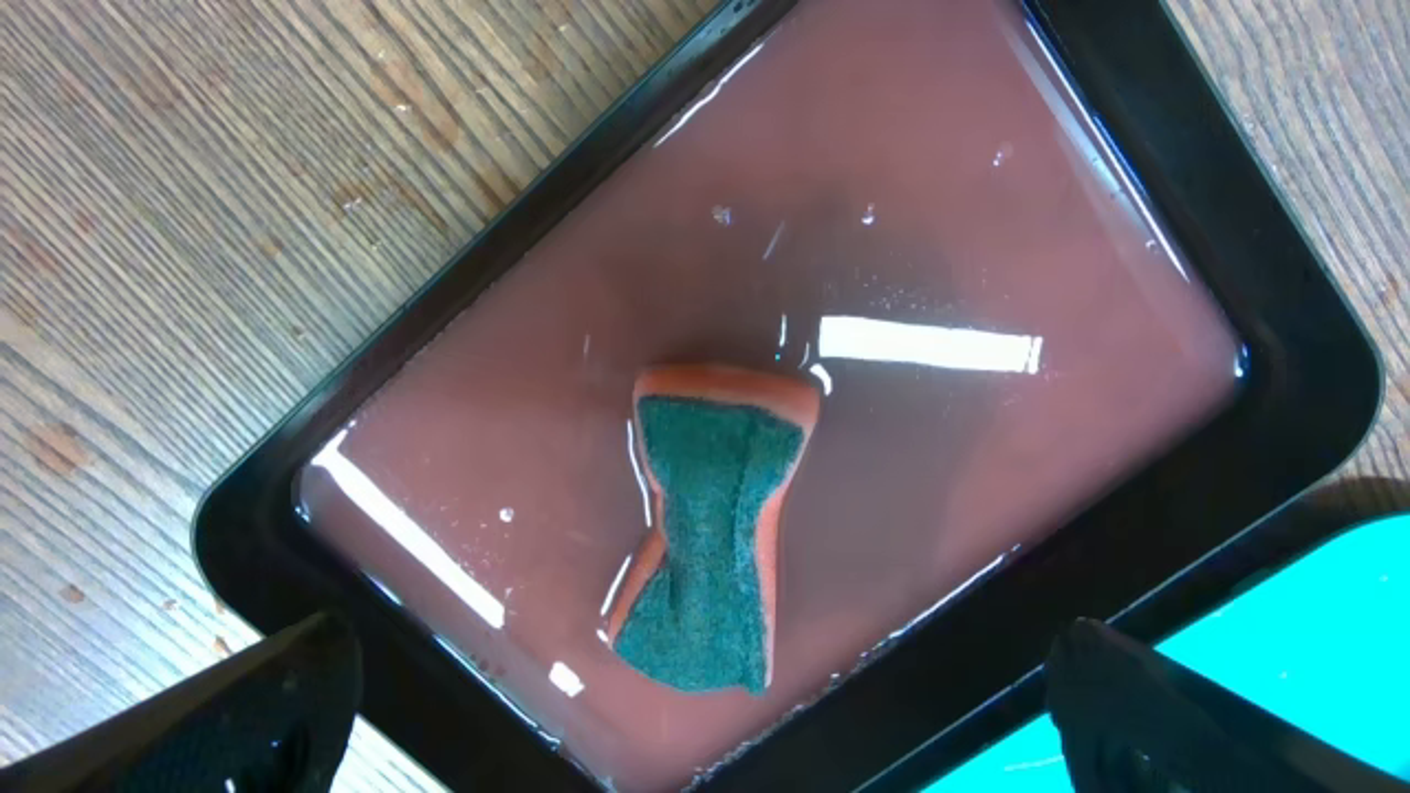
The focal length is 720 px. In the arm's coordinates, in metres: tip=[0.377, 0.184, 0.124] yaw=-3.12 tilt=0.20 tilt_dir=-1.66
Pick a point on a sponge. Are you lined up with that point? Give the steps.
Sponge: pixel (717, 540)
Where the gripper would land: (696, 429)
Error right in the picture ≈ 0.006 m
Error up in the picture ≈ -0.032 m
Picture right, in the arm's axes = (cos(yaw), sin(yaw)) = (cos(-3.12), sin(-3.12)) = (-1.000, -0.022)
Picture up, in the arm's axes = (-sin(yaw), cos(yaw)) = (0.022, -1.000)
Move = error right × picture right + error up × picture up = 0.006 × (-1.000, -0.022) + (-0.032) × (0.022, -1.000) = (-0.007, 0.032) m
New position = tip + move = (0.377, 0.184) + (-0.007, 0.032) = (0.370, 0.216) m
Length of the move = √((-0.007)² + 0.032²) = 0.033 m
Lined up (within 0.02 m)? 0.033 ≥ 0.02, so no
